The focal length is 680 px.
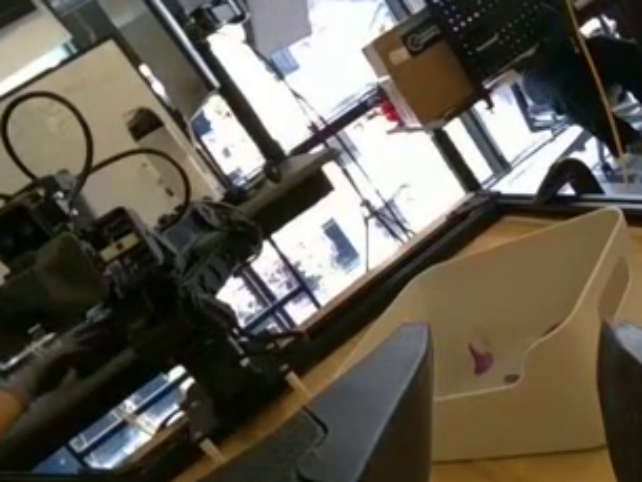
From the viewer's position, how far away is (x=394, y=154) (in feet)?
11.72

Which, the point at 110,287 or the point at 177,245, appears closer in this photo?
the point at 110,287

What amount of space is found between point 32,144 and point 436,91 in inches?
56.65

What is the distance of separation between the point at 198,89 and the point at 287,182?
0.63 m

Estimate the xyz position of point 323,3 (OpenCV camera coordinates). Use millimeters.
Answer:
(23, -1286, 3742)

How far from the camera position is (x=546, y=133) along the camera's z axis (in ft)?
11.54

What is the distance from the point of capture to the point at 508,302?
49.5 centimetres

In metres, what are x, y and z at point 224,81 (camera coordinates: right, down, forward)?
(-0.228, -0.395, 1.760)

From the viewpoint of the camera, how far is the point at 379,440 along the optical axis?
0.220ft

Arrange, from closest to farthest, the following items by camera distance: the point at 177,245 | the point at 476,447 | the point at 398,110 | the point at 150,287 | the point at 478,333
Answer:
the point at 476,447, the point at 478,333, the point at 150,287, the point at 177,245, the point at 398,110

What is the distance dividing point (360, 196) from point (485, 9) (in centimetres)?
135.5

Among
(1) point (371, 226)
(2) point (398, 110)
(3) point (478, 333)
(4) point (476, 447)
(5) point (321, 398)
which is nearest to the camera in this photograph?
(5) point (321, 398)

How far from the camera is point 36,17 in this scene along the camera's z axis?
3541mm

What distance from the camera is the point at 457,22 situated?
7.790 ft

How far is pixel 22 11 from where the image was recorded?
3538 millimetres

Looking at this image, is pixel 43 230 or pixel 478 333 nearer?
pixel 478 333

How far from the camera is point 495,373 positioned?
0.50 metres

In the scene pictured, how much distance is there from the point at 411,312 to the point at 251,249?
18.59 inches

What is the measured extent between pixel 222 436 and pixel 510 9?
2.11 m

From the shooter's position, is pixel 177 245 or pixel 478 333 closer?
pixel 478 333

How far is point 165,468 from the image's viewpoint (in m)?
0.75

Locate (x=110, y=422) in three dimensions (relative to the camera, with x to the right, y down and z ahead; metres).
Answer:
(-0.349, 0.309, 1.263)

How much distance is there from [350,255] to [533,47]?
5.003 ft
